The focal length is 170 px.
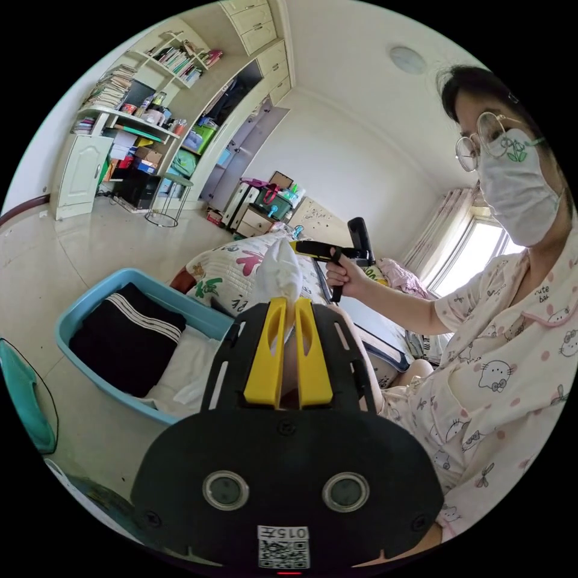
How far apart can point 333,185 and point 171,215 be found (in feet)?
10.31

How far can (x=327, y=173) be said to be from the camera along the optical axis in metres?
3.00

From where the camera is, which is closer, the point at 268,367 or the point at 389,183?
the point at 268,367

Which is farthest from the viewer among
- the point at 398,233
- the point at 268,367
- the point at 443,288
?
the point at 398,233

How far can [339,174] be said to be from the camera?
3.00 m

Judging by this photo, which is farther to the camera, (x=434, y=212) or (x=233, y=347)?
(x=434, y=212)

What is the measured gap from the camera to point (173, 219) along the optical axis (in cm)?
200.0

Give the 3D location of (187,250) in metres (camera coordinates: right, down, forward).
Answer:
(-1.190, -0.508, 1.681)

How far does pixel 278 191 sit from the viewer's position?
2.86 meters

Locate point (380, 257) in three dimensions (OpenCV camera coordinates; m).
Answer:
(2.121, -0.883, 3.630)

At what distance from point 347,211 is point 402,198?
4.810 ft

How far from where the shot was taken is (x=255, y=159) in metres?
2.83

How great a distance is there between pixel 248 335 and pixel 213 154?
3.46 m

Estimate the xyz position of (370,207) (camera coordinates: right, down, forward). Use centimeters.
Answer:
(176.5, -194.2, 323.7)

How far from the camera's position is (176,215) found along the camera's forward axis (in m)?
2.14

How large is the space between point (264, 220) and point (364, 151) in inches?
110.69

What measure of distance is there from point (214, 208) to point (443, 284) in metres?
5.04

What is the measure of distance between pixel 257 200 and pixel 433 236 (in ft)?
12.08

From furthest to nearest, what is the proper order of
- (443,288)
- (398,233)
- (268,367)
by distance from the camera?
(398,233) → (443,288) → (268,367)

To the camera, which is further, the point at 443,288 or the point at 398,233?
the point at 398,233

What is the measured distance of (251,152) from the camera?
8.838 ft

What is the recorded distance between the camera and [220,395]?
59 mm

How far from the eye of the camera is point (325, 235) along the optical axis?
136.21 inches
